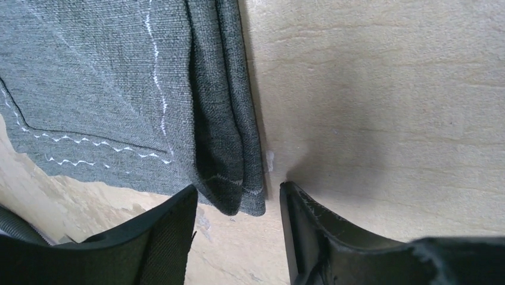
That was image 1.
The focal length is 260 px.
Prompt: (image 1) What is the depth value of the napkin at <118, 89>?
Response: Estimated at 13.6 centimetres.

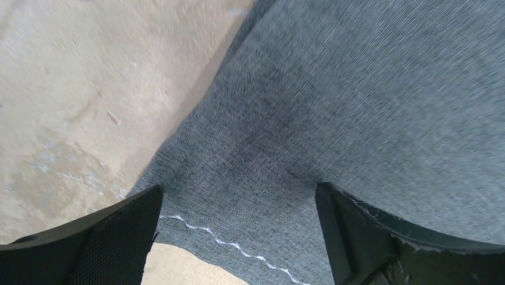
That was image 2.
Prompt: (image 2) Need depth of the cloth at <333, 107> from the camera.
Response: Roughly 14.4 centimetres.

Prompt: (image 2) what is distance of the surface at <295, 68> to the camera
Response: Depth: 13.7 centimetres.

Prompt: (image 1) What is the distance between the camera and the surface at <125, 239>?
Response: I'd say 7.2 centimetres.

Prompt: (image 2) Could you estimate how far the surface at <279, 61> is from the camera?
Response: The depth is 13.7 centimetres.

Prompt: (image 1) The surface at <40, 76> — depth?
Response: I'd say 17.7 centimetres.

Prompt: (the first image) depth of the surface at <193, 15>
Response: I'd say 10.2 centimetres.

